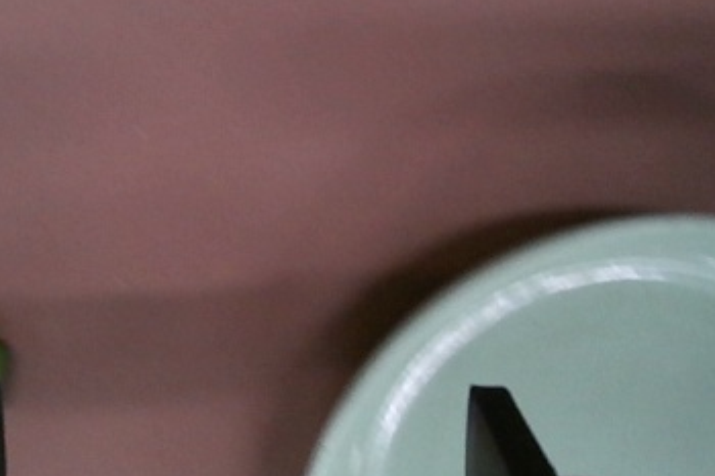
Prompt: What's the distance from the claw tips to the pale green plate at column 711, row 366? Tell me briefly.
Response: I estimate 16.3 centimetres.

